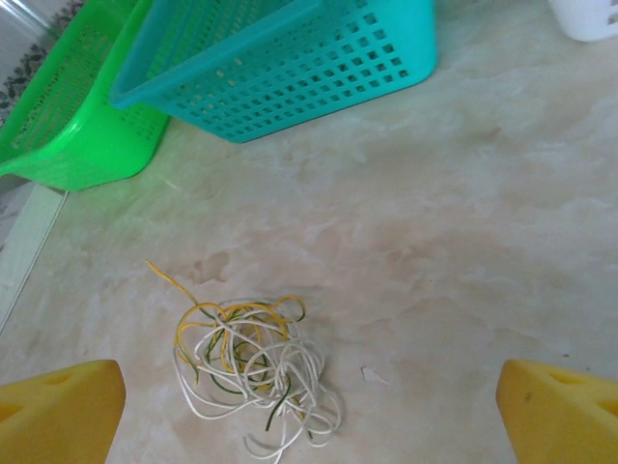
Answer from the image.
* **end effector to the teal basket at <245, 70> axial:** 204 mm
* **finger-to-green basket at <65, 139> gap:** 371 mm
* **gripper-frame vertical shift to the white basket at <586, 19>:** Up by 88 mm
* **end effector approach offset of the white basket at <586, 19>:** 156 mm
* **the teal basket at <245, 70> vertical misalignment, end effector frame:** Up by 62 mm
* **fingertip-to-teal basket at <245, 70> lateral offset:** Left by 42 mm
